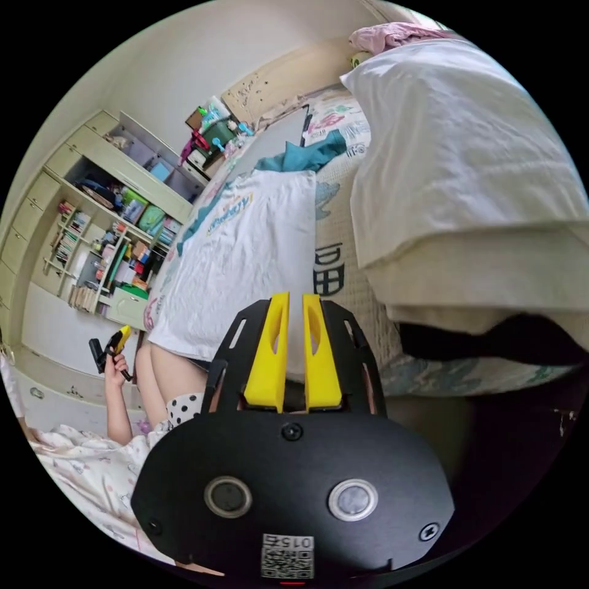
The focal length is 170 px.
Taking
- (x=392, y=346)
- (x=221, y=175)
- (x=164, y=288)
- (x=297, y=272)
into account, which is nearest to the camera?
(x=392, y=346)

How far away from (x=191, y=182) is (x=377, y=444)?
15.249ft

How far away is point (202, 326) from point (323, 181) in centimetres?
53.3

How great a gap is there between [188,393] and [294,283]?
1.540ft

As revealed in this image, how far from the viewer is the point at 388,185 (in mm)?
122

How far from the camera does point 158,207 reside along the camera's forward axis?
2.409 metres

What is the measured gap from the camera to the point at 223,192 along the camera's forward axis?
2.561 ft

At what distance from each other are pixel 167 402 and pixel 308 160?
93.1 centimetres

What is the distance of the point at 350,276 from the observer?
0.974 ft

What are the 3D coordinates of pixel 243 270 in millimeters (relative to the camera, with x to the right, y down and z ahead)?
(-130, -71, 418)

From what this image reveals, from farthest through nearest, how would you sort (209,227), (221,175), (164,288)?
(221,175), (164,288), (209,227)

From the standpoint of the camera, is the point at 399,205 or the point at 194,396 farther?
the point at 194,396

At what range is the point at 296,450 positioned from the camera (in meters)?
0.039

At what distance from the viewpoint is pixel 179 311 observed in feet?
1.791

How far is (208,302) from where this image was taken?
45.9 cm

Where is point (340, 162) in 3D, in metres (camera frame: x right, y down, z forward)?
(0.138, -0.413, 0.416)

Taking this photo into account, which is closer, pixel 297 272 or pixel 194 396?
pixel 297 272

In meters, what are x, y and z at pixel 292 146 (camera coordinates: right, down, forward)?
(-0.009, -0.616, 0.541)

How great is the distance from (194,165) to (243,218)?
9.575 ft

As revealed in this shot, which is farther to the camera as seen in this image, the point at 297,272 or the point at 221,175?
the point at 221,175

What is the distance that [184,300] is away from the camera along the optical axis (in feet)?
1.820

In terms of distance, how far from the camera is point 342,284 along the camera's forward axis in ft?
0.982

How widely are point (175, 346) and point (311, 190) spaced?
24.98 inches
